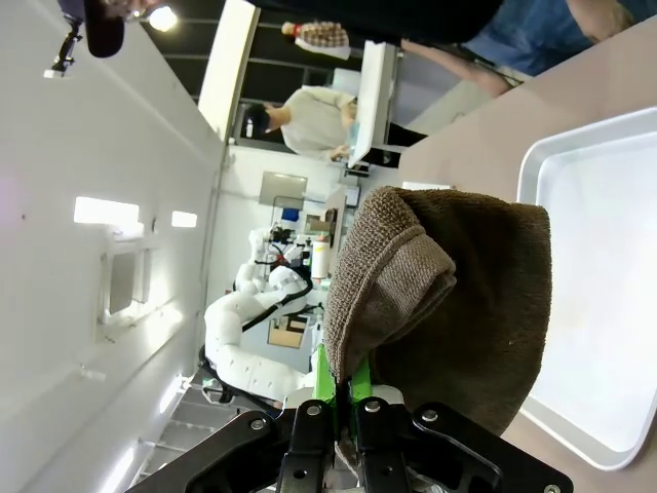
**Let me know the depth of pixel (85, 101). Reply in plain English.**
Pixel (85, 101) sits 1.913m from the camera.

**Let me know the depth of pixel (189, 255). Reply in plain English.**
Pixel (189, 255) sits 4.858m from the camera.

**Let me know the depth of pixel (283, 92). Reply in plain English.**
Pixel (283, 92) sits 6.238m from the camera.

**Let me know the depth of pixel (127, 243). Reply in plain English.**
Pixel (127, 243) sits 2.933m from the camera.

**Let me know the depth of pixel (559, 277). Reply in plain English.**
Pixel (559, 277) sits 0.414m from the camera.

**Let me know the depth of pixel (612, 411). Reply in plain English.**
Pixel (612, 411) sits 0.284m from the camera.

